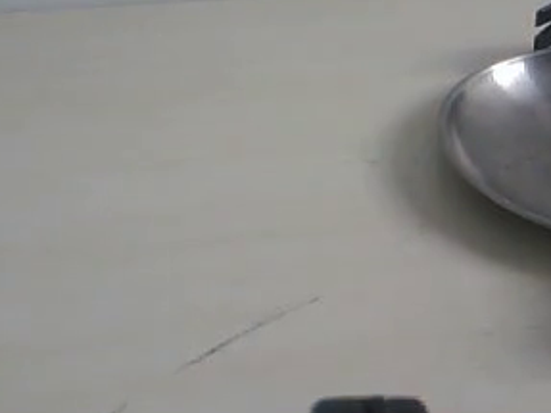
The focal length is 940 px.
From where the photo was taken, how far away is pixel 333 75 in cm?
56.6

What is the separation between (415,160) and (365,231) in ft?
0.221

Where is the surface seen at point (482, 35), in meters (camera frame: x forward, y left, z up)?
(0.603, -0.134, 0.111)

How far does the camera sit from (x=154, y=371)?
1.220 ft

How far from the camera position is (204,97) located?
21.83 inches

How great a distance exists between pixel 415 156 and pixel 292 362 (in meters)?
0.160

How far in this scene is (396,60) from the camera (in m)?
0.578

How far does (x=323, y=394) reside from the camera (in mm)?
354

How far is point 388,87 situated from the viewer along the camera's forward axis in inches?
21.70

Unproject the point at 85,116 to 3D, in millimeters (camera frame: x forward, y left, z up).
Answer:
(543, 105, 50)

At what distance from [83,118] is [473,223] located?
232mm

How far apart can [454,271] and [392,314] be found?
3.9 cm

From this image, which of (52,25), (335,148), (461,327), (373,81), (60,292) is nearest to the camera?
(461,327)

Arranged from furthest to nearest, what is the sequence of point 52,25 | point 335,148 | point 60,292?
point 52,25 → point 335,148 → point 60,292

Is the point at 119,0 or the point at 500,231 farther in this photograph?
the point at 119,0

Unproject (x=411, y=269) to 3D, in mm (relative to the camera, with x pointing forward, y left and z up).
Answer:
(411, -60, -28)

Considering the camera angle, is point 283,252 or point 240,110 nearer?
point 283,252

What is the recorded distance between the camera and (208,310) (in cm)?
39.9

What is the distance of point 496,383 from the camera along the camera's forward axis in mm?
352

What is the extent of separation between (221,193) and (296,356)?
123mm

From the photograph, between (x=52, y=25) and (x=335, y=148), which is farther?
(x=52, y=25)

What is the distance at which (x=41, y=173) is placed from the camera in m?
0.495

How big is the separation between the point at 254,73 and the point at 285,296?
0.685 ft
